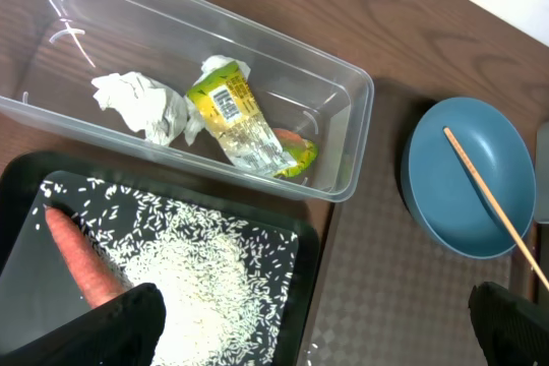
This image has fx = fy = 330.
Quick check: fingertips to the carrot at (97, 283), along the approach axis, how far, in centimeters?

14.3 cm.

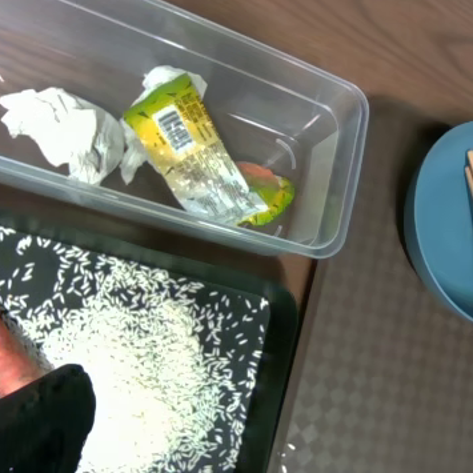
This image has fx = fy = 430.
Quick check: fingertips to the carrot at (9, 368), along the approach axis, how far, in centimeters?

14.0 cm.

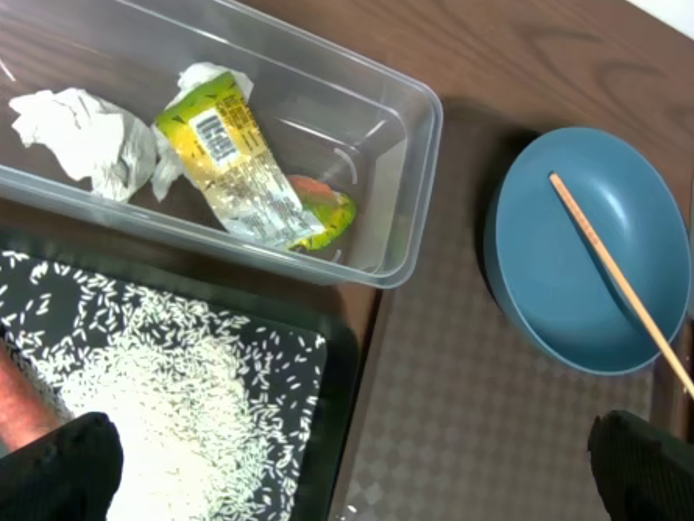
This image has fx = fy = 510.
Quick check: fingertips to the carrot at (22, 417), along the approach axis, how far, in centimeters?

14.2 cm.

